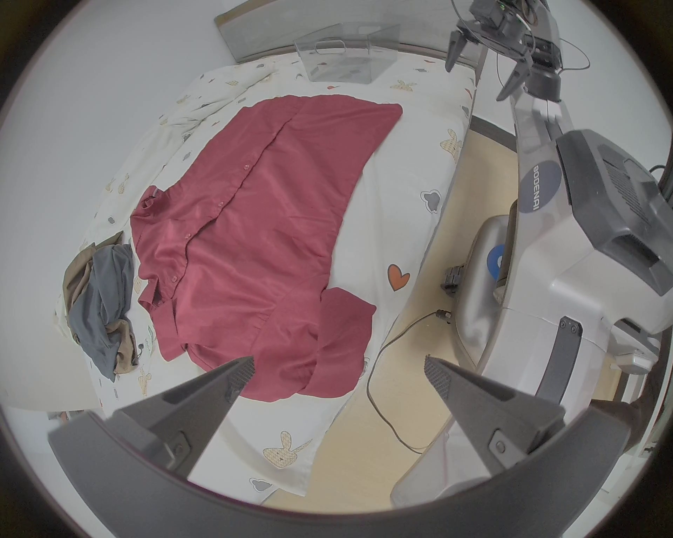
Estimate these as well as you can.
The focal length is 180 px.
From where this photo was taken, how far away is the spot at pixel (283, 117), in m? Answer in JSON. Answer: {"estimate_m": 0.353}
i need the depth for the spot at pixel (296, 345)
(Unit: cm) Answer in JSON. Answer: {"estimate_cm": 20.6}
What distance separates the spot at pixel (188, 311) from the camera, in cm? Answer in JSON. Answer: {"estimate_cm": 23.4}
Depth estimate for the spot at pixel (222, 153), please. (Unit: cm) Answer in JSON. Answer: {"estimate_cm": 36.0}
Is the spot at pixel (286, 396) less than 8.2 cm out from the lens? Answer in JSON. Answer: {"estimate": false}
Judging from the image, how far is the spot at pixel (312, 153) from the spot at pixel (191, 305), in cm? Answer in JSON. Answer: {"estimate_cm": 33.2}
